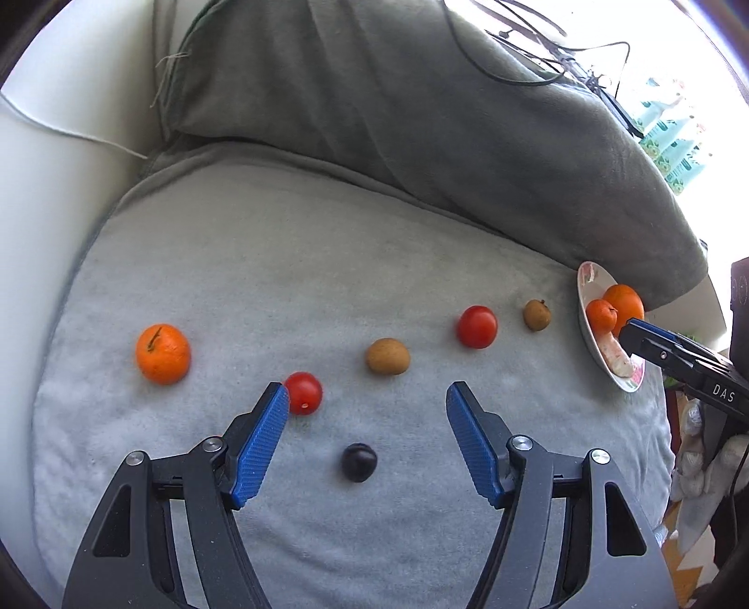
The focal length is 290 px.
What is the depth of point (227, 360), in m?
0.17
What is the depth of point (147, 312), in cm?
16.0
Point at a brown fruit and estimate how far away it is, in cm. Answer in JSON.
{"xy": [388, 356], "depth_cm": 17.9}
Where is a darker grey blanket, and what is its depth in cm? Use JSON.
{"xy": [370, 87], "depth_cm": 17.7}
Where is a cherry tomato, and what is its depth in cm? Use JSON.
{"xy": [477, 324], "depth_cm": 20.3}
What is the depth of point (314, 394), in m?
0.16
